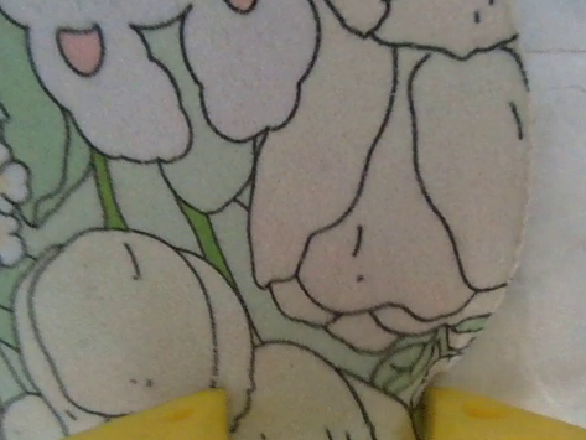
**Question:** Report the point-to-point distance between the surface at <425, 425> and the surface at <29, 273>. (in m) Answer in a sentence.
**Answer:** The distance separating the surface at <425, 425> and the surface at <29, 273> is roughly 0.078 m.

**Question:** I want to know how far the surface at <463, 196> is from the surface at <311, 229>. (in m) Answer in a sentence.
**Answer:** The straight-line distance between the surface at <463, 196> and the surface at <311, 229> is 0.026 m.

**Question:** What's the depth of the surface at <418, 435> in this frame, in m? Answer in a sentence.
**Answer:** From the viewpoint of this photo, the surface at <418, 435> is 0.091 m away.

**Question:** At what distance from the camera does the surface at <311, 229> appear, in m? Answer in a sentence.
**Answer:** The scene depth at the surface at <311, 229> is 0.084 m.

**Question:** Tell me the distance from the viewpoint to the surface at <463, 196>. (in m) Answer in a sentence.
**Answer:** The surface at <463, 196> appears at a camera distance of 0.079 m.

